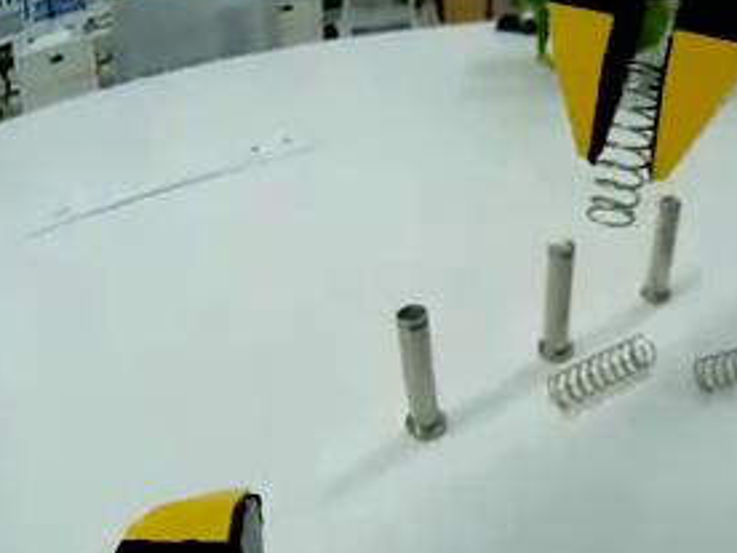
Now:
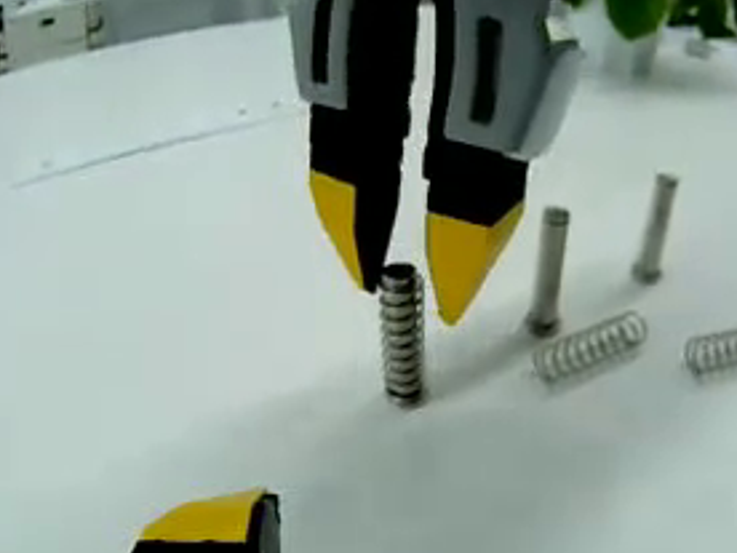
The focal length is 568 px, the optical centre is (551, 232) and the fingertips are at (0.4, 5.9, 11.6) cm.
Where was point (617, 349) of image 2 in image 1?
[628, 372]
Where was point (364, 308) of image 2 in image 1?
[382, 342]
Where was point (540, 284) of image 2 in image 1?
[551, 313]
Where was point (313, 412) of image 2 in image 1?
[333, 447]
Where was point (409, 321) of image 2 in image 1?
[425, 354]
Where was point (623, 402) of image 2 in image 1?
[635, 422]
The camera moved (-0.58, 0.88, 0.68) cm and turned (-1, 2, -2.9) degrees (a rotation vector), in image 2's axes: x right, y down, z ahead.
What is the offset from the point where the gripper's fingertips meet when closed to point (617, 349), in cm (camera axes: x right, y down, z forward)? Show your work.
Match in image 1: (628, 372)
Lens distortion: too large to triangulate
Depth ≈ 25.2 cm
Right of the camera = (x − centre x) × depth ÷ focal length = (617 − 551) × 25.2 ÷ 568 = 2.9 cm
Down from the camera = (y − centre y) × depth ÷ focal length = (349 − 232) × 25.2 ÷ 568 = 5.2 cm
From the fingertips = (right, down, depth) − fingertips = (2.9, 5.2, 25.2) − (0.4, 5.9, 11.6) = (2.5, -0.7, 13.6) cm
Between the fingers? no
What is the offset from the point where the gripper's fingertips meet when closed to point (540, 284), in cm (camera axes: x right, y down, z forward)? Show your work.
Match in image 1: (551, 313)
Lens distortion: small
With the camera's turn undone = (551, 313) rotated by (1, -2, 2.9) degrees = (527, 302)
Disparity in y = 302 − 284 = 18 px
Pixels from centre = 302 − 232 = 70 px
Depth = (focal length × move down − pixels from centre × move ahead) ÷ disparity = (568 × 0.88 − 70 × 0.68) ÷ 18 = (499.84 − 47.6) ÷ 18 = 452.24 ÷ 18 = 25.1 cm
Right of the camera = (x − centre x) × depth ÷ focal length = (540 − 551) × 25.1 ÷ 568 = -0.5 cm
Down from the camera = (y − centre y) × depth ÷ focal length = (284 − 232) × 25.1 ÷ 568 = 2.3 cm
From the fingertips = (right, down, depth) − fingertips = (-0.5, 2.3, 25.1) − (0.4, 5.9, 11.6) = (-0.9, -3.6, 13.5) cm
Between the fingers? no
